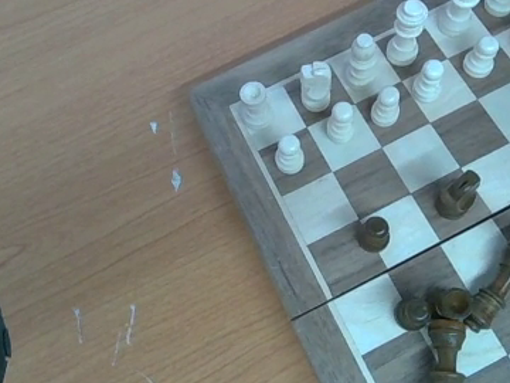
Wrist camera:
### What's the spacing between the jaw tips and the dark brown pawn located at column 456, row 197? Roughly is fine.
0.19 meters

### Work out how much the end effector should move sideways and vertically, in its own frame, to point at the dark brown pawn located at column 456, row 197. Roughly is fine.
right by 0.09 meters, down by 0.07 meters

